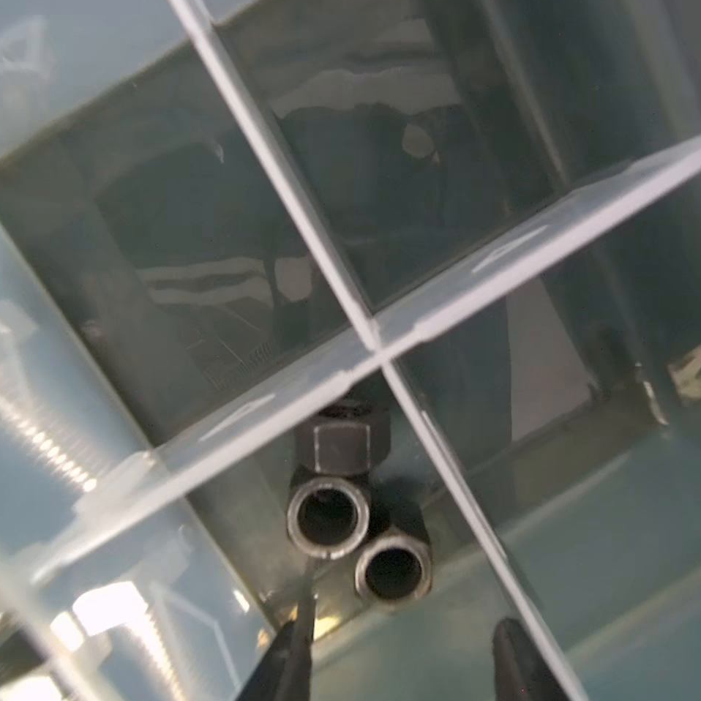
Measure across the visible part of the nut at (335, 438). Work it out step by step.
True size: about 2.3 cm
Edges: (295, 438), (390, 438)
Size in the image = 390 - 295 = 95 px
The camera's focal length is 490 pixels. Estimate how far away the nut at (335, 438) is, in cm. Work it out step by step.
Depth = focal length * true size / size in the image = 490 * 2.3 / 95 = 11.9 cm
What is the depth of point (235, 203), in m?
0.12
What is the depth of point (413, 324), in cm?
7.8
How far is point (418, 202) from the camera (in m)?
0.12
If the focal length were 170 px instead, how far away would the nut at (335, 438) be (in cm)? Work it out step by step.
Depth = focal length * true size / size in the image = 170 * 2.3 / 95 = 4.1 cm
